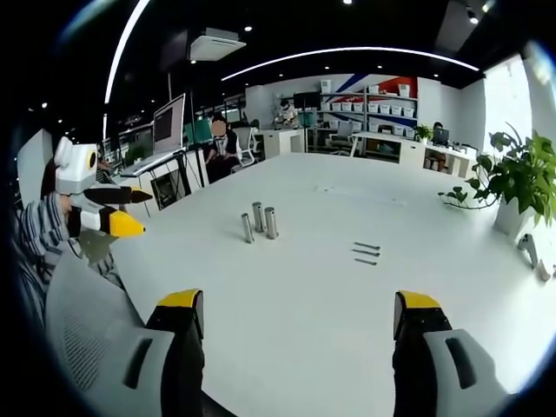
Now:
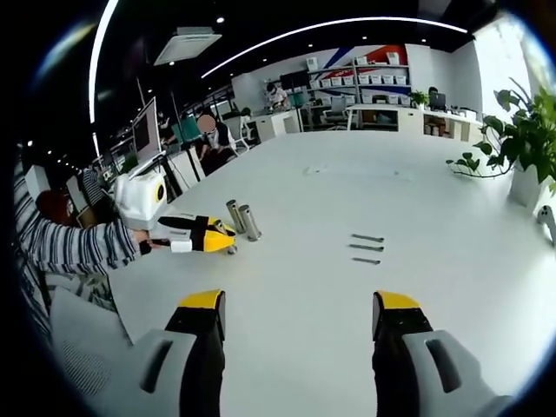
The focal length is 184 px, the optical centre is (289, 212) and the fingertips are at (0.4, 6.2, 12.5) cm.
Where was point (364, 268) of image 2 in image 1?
[363, 267]
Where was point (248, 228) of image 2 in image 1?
[269, 227]
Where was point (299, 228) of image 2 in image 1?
[310, 233]
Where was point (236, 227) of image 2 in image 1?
[256, 226]
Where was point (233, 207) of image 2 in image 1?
[258, 208]
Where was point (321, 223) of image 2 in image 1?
[328, 232]
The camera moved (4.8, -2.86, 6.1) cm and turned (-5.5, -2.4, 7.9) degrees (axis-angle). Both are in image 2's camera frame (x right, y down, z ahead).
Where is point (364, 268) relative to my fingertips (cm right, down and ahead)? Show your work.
Match in image 1: (363, 267)
Lens distortion: small
Corrected for the turn = (363, 267) rotated by (5.5, 2.4, -7.9) degrees = (376, 238)
Disparity in y = 238 - 268 = -30 px
Pixels from centre = 238 - 212 = 26 px
Depth = (focal length · move down - pixels from centre · move ahead) / disparity = (184 · (-2.86) - 26 · 6.1) / (-30) = (-526.24 - 158.6) / (-30) = -684.84 / (-30) = 22.8 cm
Right of the camera ≈ 10.2 cm
Down from the camera ≈ 7.6 cm
Offset = (right, down, depth) - fingertips = (10.2, 7.6, 22.8) - (0.4, 6.2, 12.5) = (9.8, 1.4, 10.3) cm
Between the fingers? no
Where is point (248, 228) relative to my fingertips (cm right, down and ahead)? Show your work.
Match in image 1: (269, 227)
Lens distortion: small
Corrected for the turn = (269, 227) rotated by (5.5, 2.4, -7.9) degrees = (278, 211)
Disparity in x = 278 - 248 = 30 px
Pixels from centre = 278 - 289 = -11 px
Depth = (focal length · move right - pixels from centre · move ahead) / disparity = (184 · 4.8 - (-11) · 6.1) / 30 = (883.2 - (-67.1)) / 30 = 950.3 / 30 = 31.7 cm
Right of the camera = (x - centre x) · depth / focal length = (248 - 289) · 31.7 / 184 = -7.1 cm
Down from the camera = (y - centre y) · depth / focal length = (228 - 212) · 31.7 / 184 = 2.8 cm
Offset = (right, down, depth) - fingertips = (-7.1, 2.8, 31.7) - (0.4, 6.2, 12.5) = (-7.5, -3.4, 19.2) cm
Between the fingers? no
